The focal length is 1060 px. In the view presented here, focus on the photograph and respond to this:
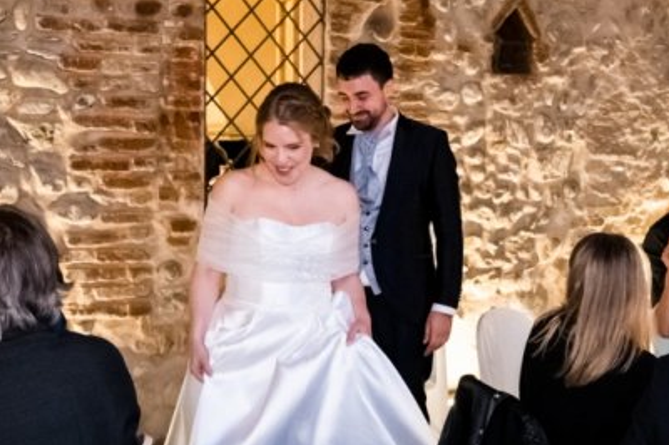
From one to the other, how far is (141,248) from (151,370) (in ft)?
1.80

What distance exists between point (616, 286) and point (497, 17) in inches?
156

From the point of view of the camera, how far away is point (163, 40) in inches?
185

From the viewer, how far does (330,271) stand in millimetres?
3117

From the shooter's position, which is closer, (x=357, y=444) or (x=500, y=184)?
(x=357, y=444)

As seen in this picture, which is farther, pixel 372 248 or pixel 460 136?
pixel 460 136

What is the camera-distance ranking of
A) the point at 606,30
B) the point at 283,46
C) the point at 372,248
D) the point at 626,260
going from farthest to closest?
the point at 606,30
the point at 283,46
the point at 372,248
the point at 626,260

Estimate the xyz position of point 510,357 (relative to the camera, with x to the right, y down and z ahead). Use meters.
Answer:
(0.56, 0.43, 3.32)

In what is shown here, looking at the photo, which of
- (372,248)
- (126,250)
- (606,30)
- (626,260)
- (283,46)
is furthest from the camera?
(606,30)

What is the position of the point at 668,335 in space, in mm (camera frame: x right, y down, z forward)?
(1136, 385, 3563)

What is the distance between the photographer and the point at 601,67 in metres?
6.92

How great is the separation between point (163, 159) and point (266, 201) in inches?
66.5

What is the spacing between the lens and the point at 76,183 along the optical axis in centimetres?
448

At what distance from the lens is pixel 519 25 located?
6.42m

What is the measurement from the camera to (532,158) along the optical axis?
6580mm

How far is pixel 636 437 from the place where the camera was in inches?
83.5

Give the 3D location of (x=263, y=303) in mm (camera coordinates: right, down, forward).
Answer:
(-205, 235, 3046)

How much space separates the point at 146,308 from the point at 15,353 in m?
2.80

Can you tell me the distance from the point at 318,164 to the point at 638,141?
13.4 ft

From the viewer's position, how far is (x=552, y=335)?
256cm

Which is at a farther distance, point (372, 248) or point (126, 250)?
point (126, 250)

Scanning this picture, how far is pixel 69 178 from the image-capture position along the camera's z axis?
14.6 feet

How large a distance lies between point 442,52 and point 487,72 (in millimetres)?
414
